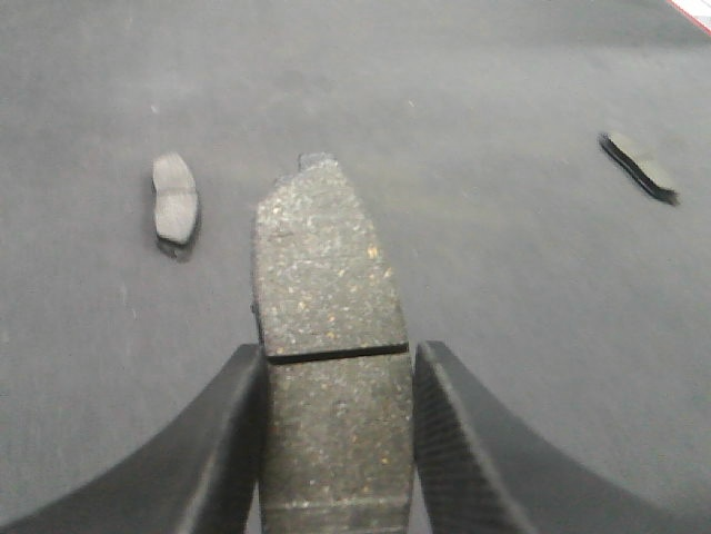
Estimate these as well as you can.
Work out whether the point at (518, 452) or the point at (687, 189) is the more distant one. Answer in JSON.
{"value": "point at (687, 189)"}

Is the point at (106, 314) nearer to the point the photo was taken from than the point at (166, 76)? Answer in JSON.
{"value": true}

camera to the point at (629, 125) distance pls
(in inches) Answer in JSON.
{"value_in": 26.4}

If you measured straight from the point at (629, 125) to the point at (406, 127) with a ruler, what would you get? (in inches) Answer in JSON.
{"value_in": 11.6}

